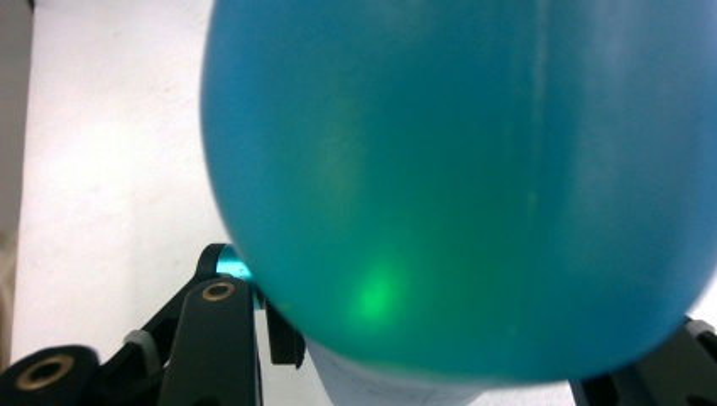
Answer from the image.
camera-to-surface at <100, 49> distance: 276 millimetres
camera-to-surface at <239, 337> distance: 61 millimetres
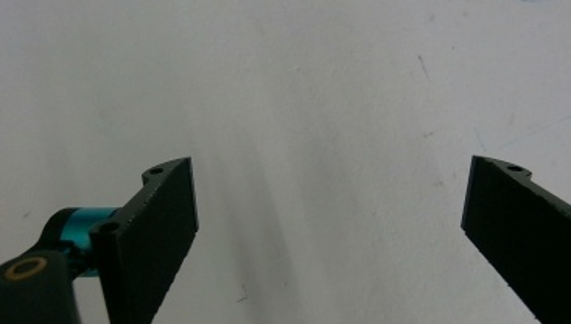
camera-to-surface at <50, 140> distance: 169 millimetres
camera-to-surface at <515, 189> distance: 82 millimetres
